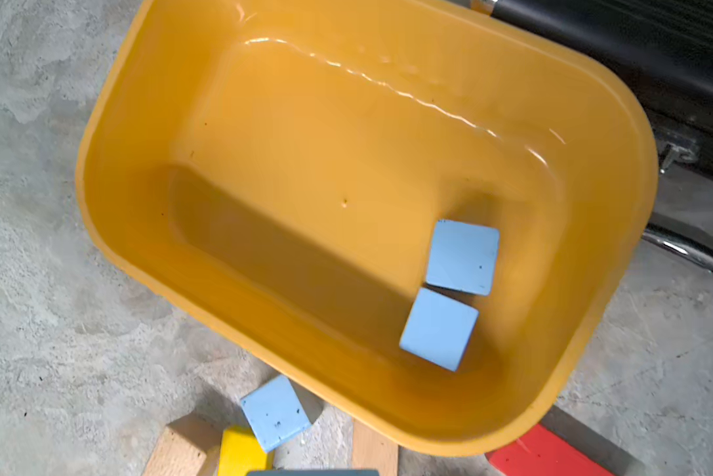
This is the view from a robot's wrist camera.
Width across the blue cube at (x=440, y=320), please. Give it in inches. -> 1.1 inches
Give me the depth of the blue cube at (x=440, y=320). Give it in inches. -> 8.4 inches
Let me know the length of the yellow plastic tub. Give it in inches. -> 9.5 inches
